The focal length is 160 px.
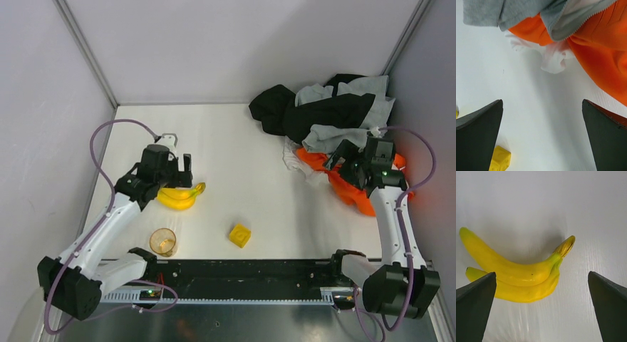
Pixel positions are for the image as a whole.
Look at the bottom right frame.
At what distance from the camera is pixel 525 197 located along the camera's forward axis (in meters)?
0.30

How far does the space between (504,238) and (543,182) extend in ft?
0.43

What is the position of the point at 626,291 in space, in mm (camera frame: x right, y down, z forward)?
(52, 21, 95)

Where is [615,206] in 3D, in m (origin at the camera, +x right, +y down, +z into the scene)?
(0.149, -0.102, 0.315)

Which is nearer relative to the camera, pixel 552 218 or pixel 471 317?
pixel 471 317

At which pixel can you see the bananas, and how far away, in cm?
(509, 269), 23.5 cm

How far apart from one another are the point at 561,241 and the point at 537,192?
4.10 inches

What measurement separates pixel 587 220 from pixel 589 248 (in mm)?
55

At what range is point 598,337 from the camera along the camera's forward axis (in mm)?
322

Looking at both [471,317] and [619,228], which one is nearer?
[471,317]

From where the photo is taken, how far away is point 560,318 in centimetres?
31.4

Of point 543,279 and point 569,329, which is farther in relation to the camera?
point 569,329

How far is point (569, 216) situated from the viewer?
0.31 metres

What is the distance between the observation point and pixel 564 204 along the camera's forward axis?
30.6 cm

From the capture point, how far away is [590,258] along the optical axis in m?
0.31

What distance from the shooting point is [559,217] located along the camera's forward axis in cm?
30.6

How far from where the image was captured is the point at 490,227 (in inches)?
11.67

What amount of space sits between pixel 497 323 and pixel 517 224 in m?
0.19
